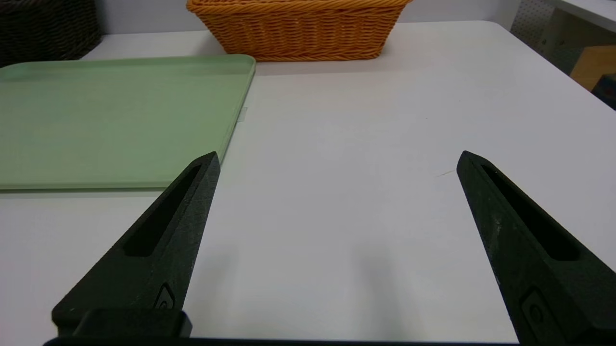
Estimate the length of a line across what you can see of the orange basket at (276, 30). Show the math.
Actual span ≈ 24.4 cm
Edge pixels: (210, 30), (390, 30)
Span in pixels = 390 − 210 = 180 px
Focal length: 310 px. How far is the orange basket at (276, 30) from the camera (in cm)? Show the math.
Distance from the camera = focal length × actual span ÷ span in pixels = 310 × 24.4 ÷ 180 = 42.0 cm
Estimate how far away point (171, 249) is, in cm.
7.7
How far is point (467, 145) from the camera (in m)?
0.295
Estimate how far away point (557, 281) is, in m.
0.066
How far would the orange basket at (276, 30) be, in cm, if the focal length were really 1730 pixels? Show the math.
Distance from the camera = focal length × actual span ÷ span in pixels = 1730 × 24.4 ÷ 180 = 234.5 cm
